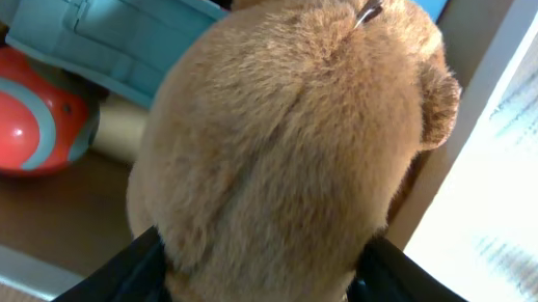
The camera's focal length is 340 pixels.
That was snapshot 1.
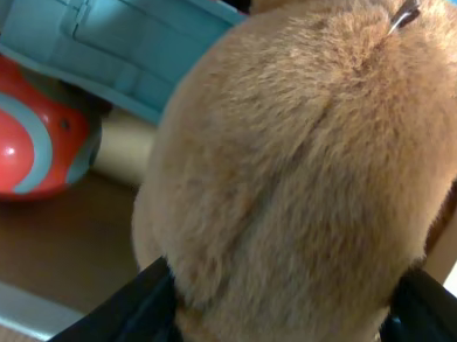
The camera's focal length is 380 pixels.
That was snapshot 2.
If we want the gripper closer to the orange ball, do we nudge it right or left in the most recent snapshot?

left

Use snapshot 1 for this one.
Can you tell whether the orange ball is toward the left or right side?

left

